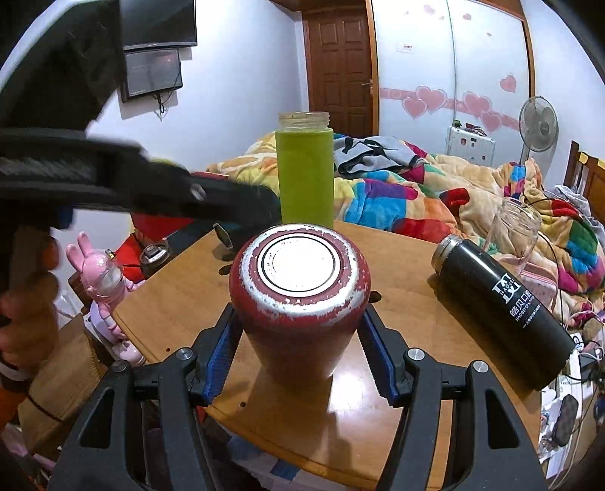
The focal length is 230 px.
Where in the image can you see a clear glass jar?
[512,233]

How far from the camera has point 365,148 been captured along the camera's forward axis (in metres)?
0.76

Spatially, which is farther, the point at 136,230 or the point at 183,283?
the point at 136,230

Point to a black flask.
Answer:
(503, 305)

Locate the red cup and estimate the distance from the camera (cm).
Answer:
(299, 298), 8.3 cm

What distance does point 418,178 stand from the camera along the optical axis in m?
0.69

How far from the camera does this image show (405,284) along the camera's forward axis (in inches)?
10.20

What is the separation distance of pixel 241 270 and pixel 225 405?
14.0cm

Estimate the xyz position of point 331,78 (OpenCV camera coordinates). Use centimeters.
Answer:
(41.6, -206.6, 223.1)

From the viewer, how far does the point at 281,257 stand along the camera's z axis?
9.6 cm

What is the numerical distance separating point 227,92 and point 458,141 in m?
1.79

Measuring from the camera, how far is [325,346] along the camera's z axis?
0.09 m

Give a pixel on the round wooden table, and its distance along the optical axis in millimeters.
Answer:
(408, 271), 277 millimeters

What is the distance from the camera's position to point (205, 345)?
0.264 ft

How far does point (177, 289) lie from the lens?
10.74 inches

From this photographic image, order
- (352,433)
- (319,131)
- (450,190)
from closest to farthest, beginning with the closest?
(352,433) → (319,131) → (450,190)

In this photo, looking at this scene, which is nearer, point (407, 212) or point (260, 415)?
point (260, 415)

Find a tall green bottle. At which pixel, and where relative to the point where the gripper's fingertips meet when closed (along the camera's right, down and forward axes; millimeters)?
(304,177), offset (7, -112, 103)

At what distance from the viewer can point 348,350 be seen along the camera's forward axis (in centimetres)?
19.5

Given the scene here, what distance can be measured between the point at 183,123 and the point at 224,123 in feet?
1.35

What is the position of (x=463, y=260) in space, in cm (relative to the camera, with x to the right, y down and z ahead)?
(17.9, 1.0, 20.5)

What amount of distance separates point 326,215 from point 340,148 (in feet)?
2.34
